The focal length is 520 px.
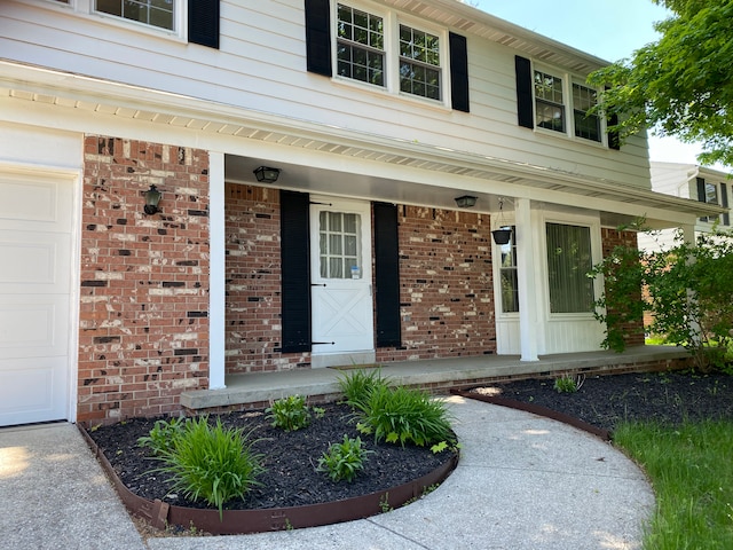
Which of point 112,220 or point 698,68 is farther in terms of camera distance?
point 698,68

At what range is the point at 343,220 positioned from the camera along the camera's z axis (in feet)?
24.3

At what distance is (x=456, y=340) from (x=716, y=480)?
4978 millimetres

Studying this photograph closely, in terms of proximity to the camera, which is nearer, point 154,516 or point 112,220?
point 154,516

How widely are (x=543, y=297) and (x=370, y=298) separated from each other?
3107 mm

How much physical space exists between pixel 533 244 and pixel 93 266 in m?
6.32

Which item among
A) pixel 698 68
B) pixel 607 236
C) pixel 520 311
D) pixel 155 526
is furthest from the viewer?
pixel 607 236

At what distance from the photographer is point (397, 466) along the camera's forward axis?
140 inches

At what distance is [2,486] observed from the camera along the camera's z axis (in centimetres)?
316

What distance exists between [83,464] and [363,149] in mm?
4080

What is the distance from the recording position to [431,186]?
6.89 meters

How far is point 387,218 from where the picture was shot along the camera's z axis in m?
7.72

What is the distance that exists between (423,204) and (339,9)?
9.72 ft

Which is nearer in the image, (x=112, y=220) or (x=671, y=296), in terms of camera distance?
(x=112, y=220)

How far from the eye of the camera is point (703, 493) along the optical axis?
130 inches

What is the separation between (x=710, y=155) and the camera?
34.2ft

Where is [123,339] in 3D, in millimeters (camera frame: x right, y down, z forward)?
(-2196, 584, 4703)

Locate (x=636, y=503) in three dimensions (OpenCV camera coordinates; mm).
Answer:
(1657, 1404, 3203)

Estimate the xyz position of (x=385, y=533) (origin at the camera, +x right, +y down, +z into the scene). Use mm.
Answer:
(100, 1365, 2754)

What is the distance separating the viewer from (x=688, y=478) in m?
3.51

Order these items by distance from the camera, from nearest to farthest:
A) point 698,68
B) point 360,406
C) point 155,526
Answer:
point 155,526 → point 360,406 → point 698,68

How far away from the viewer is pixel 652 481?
3.57m

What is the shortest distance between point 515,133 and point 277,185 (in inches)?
161
